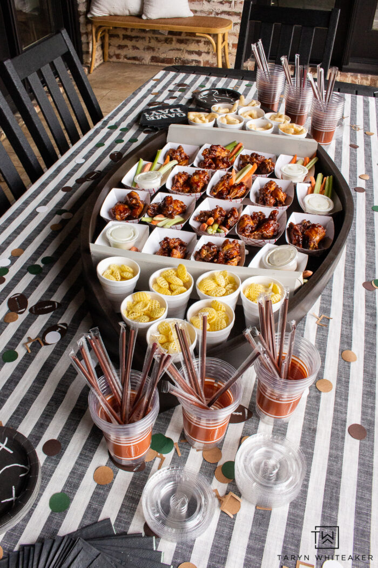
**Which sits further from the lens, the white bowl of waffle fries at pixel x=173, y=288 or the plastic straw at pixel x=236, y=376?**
white bowl of waffle fries

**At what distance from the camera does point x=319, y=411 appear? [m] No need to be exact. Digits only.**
1.11

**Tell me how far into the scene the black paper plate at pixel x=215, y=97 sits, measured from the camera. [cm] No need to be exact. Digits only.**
207

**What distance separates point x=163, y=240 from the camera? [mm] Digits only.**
1330

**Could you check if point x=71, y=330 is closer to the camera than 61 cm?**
no

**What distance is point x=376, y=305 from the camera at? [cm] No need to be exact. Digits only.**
131

